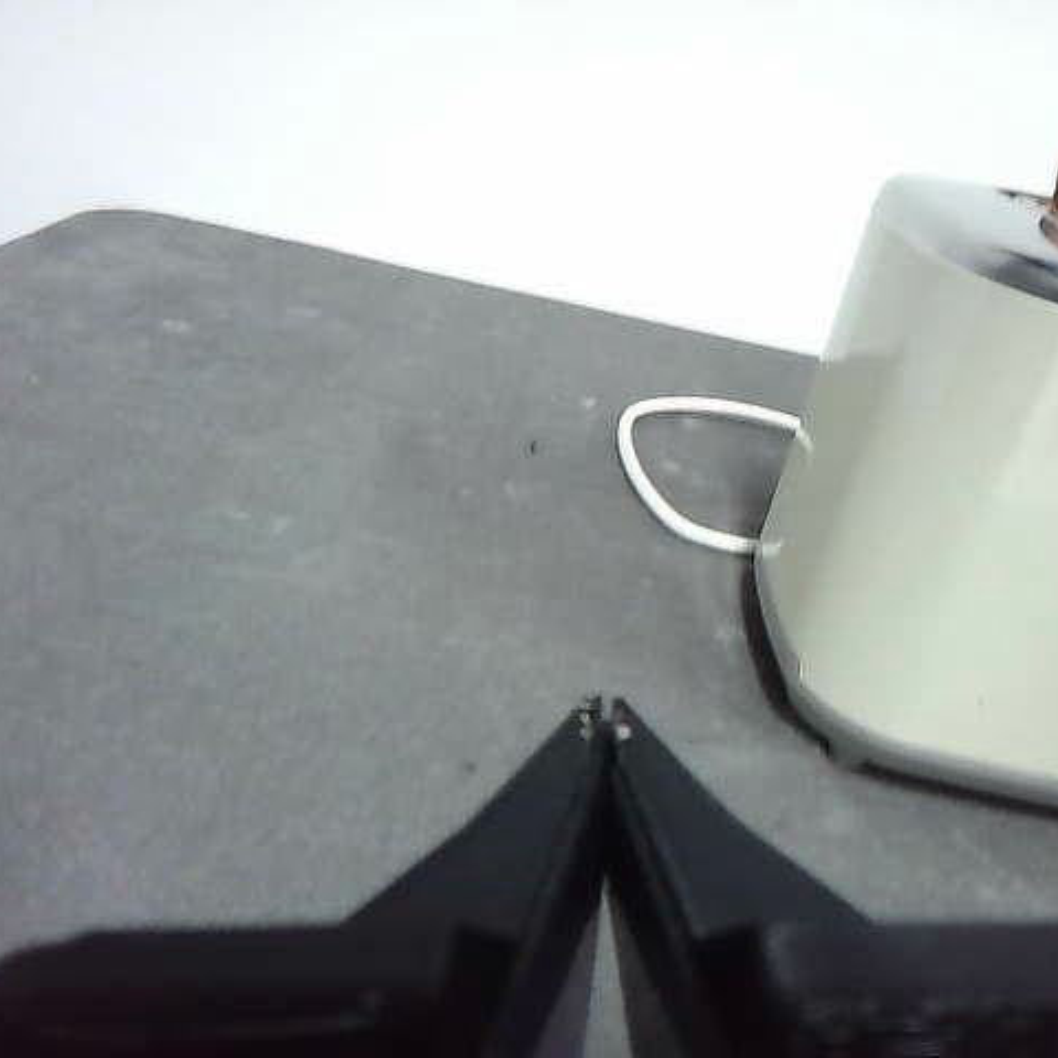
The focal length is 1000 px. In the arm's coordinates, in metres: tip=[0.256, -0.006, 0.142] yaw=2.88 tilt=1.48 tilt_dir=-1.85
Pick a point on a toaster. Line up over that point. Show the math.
Toaster: pixel (1028, 554)
Spot straight below the gripper: below the image
Gap right in the image ≈ 0.134 m
Gap up in the image ≈ 0.157 m
Image right, in the arm's axes = (cos(yaw), sin(yaw)) = (cos(2.88), sin(2.88)) = (-0.966, 0.259)
Image up, in the arm's axes = (-sin(yaw), cos(yaw)) = (-0.259, -0.966)
Move = gap right · image right + gap up · image up = 0.134 · (-0.966, 0.259) + 0.157 · (-0.259, -0.966) = (-0.170, -0.117) m
Goal = tip + move = (0.256, -0.006) + (-0.170, -0.117) = (0.086, -0.123) m
Length of the move = √((-0.170)² + (-0.117)²) = 0.206 m
Lined up already (within 0.02 m)? 0.206 ≥ 0.02, so no
